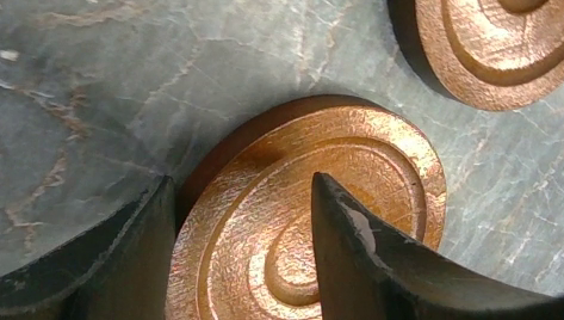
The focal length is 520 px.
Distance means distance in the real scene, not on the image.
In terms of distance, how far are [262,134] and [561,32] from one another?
12.5 centimetres

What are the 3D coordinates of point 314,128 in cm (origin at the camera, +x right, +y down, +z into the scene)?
(0.9, -1.0, 15.7)

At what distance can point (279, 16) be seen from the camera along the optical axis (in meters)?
0.15

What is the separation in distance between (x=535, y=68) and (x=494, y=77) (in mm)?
22

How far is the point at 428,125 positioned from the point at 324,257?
0.09 meters

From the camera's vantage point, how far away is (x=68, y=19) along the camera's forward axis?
0.12m

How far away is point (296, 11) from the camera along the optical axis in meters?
0.15

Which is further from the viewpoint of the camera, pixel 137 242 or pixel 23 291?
pixel 137 242

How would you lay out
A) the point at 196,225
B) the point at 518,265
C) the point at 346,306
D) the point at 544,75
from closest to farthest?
the point at 346,306
the point at 196,225
the point at 544,75
the point at 518,265

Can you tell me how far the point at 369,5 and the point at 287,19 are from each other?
1.14 inches

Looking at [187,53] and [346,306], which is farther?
[187,53]

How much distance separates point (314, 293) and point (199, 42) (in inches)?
3.85

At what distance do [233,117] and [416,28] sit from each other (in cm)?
6.2

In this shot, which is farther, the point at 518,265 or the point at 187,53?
the point at 518,265

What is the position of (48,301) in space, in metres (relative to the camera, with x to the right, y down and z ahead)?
(-0.029, 0.017, 0.062)

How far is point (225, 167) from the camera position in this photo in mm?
148

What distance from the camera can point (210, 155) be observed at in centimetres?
15.2

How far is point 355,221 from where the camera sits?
0.11m

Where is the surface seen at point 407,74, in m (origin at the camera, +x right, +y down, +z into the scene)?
(0.043, -0.030, 0.179)

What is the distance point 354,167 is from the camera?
0.565 feet

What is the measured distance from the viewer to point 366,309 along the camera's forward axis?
0.08 meters

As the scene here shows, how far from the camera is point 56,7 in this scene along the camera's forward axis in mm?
117

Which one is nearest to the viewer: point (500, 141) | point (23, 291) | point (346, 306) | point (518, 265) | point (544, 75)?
point (23, 291)
